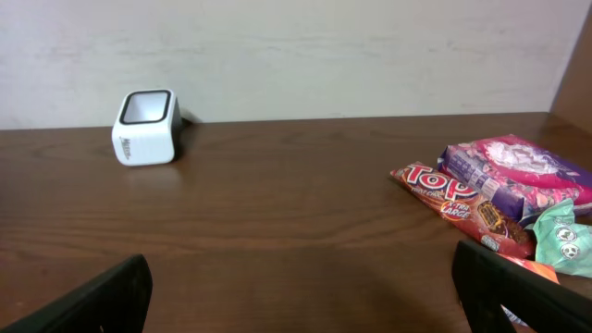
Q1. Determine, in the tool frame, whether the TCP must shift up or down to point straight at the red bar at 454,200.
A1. down

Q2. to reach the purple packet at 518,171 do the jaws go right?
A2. Yes.

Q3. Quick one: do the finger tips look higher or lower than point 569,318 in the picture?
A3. Higher.

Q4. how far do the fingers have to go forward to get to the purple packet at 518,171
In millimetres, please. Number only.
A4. 229

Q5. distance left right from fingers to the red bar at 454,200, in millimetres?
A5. right 184

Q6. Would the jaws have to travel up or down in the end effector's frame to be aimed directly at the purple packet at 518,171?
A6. down

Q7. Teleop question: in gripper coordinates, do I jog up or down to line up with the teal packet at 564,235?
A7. down

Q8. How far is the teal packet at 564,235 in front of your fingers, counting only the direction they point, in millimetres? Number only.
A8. 148

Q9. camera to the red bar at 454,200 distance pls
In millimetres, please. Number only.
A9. 343

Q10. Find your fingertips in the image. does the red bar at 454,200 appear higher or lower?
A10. Higher.

